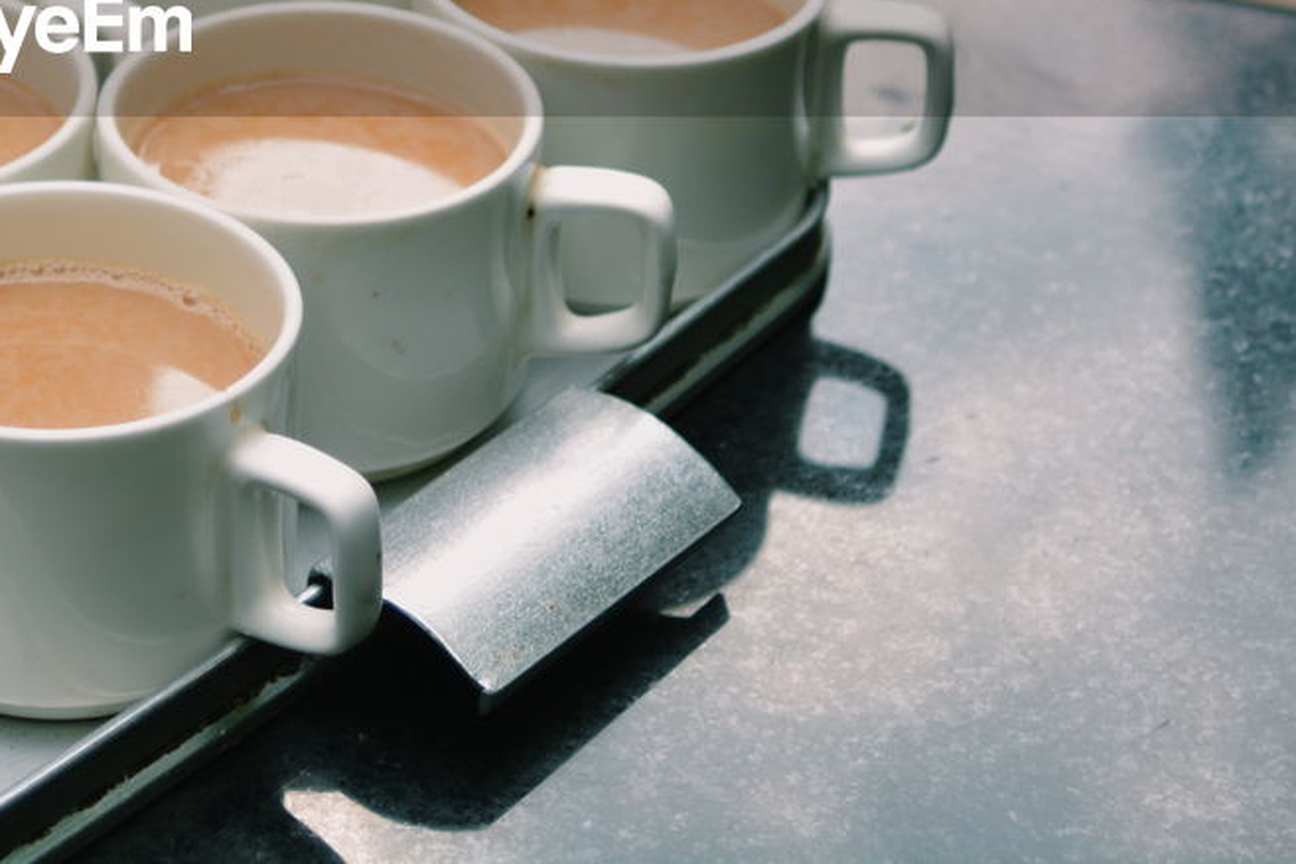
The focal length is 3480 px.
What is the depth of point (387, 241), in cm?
60.1
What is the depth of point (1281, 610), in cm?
61.2
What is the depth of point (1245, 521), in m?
0.63
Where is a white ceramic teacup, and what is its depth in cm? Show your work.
Pixel: (431, 261)
Edge pixels: (192, 44), (580, 352)
Span in the image = sqrt((580 - 192)^2 + (352 - 44)^2) = 495 px
Real span ≈ 8.8 cm
Distance from the camera = focal length * real span / span in the image = 3480 * 8.8 / 495 = 61.9 cm
